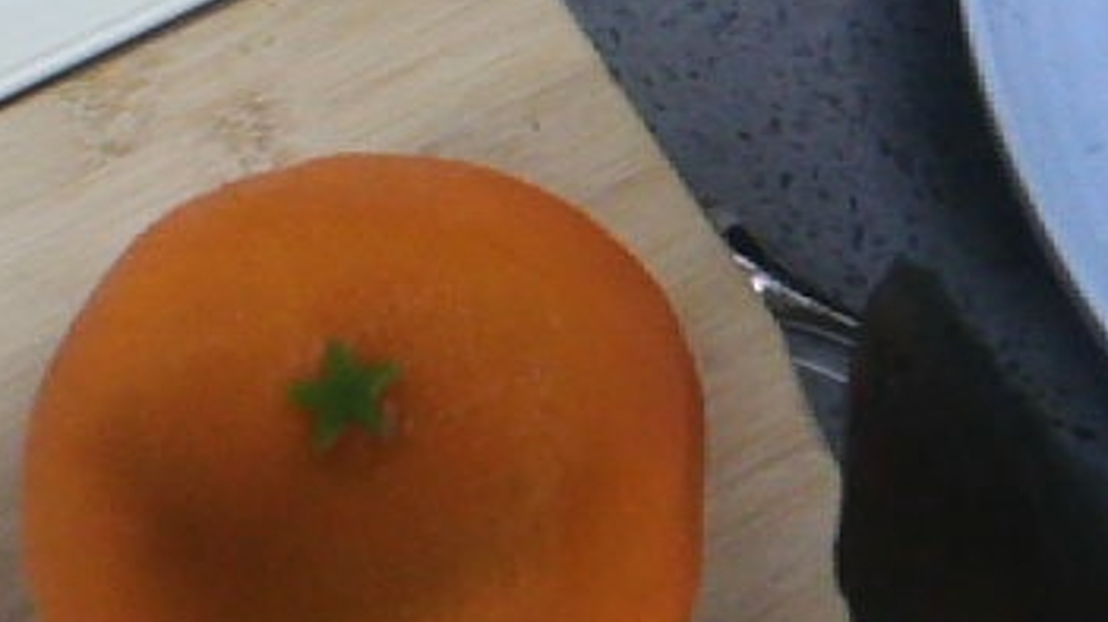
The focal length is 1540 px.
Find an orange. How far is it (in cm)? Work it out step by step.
Location: (364, 465)
Edges: (26, 522), (699, 522)
Apparent size = 699 - 26 = 673 px
True size ≈ 6.7 cm
Distance from the camera = focal length · true size / apparent size = 1540 · 6.7 / 673 = 15.3 cm
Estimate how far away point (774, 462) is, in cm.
19.9
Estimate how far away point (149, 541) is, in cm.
14.6
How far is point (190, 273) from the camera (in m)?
0.158
